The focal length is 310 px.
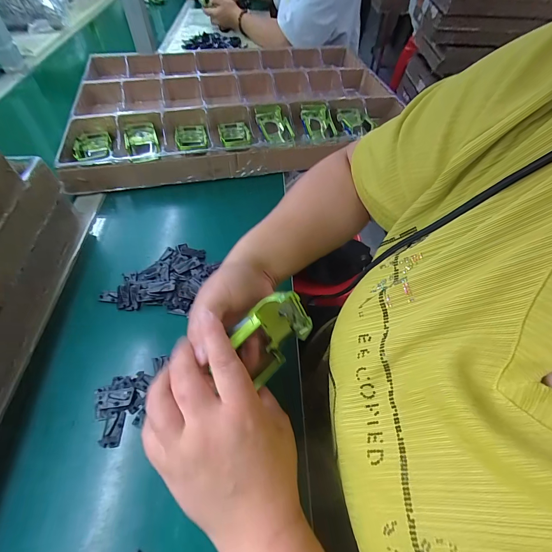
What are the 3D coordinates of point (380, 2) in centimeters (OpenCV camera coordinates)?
(61.2, -159.3, 179.4)

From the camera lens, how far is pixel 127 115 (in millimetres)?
558

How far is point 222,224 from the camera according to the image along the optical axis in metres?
0.59

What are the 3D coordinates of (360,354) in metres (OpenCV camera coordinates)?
(0.064, 0.059, 0.233)

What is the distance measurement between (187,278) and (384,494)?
1.039 feet

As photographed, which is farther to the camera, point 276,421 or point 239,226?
point 239,226

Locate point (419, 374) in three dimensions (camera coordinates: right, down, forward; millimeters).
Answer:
(91, 63, 196)

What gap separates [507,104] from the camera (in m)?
0.18

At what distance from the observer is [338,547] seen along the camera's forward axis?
30.7 cm

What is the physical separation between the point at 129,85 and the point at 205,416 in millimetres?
703

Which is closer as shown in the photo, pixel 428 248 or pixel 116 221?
pixel 428 248

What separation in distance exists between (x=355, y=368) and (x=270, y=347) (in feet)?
0.28

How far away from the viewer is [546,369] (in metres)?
0.15

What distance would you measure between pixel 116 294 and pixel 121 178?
214 millimetres

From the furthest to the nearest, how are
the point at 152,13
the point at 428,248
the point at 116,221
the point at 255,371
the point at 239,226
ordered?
the point at 152,13, the point at 239,226, the point at 116,221, the point at 255,371, the point at 428,248

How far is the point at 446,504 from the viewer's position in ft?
0.52

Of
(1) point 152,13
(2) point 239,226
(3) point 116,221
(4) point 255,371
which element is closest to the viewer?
(4) point 255,371

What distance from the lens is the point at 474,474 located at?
0.520 ft

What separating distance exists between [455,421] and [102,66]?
0.93 meters

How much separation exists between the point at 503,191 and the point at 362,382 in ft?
0.50

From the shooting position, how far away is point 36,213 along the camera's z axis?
1.262 feet

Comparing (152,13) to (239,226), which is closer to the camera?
(239,226)

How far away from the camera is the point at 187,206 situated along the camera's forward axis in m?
0.54
